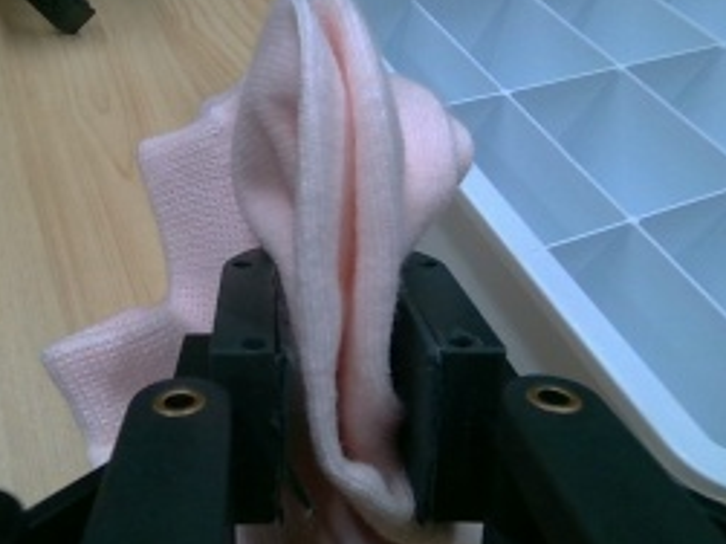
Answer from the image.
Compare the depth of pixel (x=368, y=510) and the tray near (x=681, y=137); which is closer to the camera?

Going with pixel (x=368, y=510).

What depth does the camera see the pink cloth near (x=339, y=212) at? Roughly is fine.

Estimated at 88 mm.

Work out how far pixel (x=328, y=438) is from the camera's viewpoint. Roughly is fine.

Roughly 84 mm from the viewpoint.

